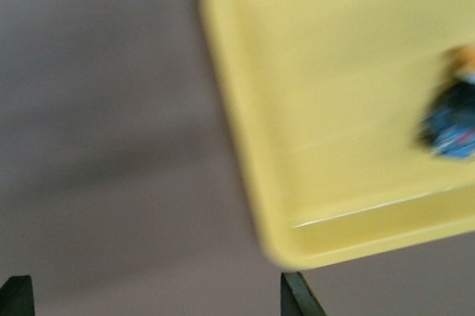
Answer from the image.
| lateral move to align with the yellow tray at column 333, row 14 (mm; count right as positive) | 116 |
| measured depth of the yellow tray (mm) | 295 |
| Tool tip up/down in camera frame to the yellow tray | up |
